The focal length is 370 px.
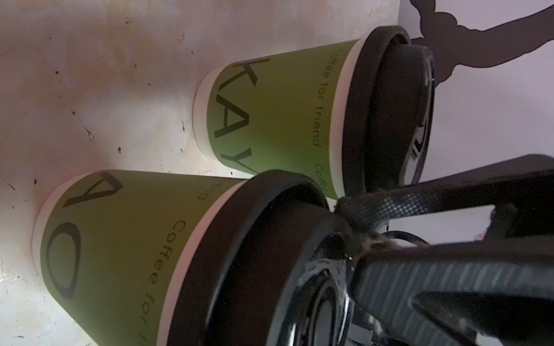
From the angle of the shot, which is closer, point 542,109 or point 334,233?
point 334,233

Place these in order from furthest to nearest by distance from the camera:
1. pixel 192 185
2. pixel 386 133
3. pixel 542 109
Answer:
pixel 542 109, pixel 386 133, pixel 192 185

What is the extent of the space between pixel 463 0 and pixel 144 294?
686 millimetres

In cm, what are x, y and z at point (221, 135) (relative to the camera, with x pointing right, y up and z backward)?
(-3.5, 2.1, -21.9)

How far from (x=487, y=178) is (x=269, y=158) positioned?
0.316ft

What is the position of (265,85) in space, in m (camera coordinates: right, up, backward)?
(-0.008, 0.044, -0.202)

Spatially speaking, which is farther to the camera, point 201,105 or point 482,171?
point 201,105

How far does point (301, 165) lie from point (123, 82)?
10.0 cm

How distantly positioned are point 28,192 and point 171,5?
0.406 feet

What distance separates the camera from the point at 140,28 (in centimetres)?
18.5

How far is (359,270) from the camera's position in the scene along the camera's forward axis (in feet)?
0.362

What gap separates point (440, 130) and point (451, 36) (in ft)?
0.456

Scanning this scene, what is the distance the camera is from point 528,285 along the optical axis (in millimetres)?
102

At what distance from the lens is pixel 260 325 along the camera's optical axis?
0.087m

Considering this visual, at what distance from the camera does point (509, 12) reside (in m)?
0.619

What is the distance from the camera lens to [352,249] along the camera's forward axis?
0.133 m

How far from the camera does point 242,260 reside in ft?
0.314

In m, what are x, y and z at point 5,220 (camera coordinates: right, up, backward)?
(-0.114, -0.019, -0.133)

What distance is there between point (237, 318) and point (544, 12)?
2.216 ft

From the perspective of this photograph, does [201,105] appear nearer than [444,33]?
Yes

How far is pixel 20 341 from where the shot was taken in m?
0.145

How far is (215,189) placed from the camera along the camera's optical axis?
4.41 inches

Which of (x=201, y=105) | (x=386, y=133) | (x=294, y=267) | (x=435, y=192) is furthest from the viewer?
(x=201, y=105)
